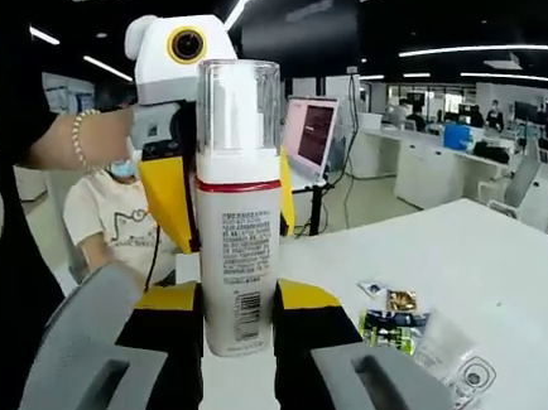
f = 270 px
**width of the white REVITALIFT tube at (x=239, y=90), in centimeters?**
Just about 2.8 centimeters.

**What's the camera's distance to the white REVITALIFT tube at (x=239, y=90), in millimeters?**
About 82 millimeters.

